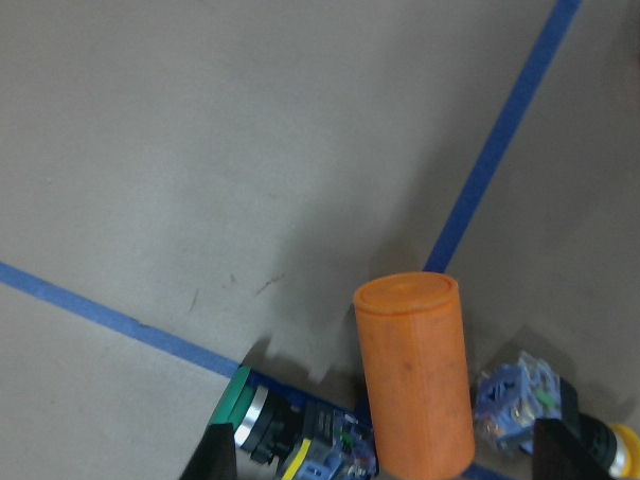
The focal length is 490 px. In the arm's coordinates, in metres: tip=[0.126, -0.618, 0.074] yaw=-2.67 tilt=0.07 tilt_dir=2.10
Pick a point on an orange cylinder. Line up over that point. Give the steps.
Orange cylinder: pixel (408, 313)
Spot straight below the gripper: (371, 368)
Gap right in the image ≈ 0.015 m
Gap up in the image ≈ 0.026 m
Image right, in the arm's axes = (cos(yaw), sin(yaw)) = (cos(-2.67), sin(-2.67)) = (-0.891, -0.454)
Image up, in the arm's axes = (-sin(yaw), cos(yaw)) = (0.454, -0.891)
Move = gap right × image right + gap up × image up = 0.015 × (-0.891, -0.454) + 0.026 × (0.454, -0.891) = (-0.002, -0.030) m
Goal = tip + move = (0.126, -0.618) + (-0.002, -0.030) = (0.124, -0.648) m
Length of the move = √((-0.002)² + (-0.030)²) = 0.030 m
Lined up to begin with (within 0.02 m)? 0.030 ≥ 0.02, so no
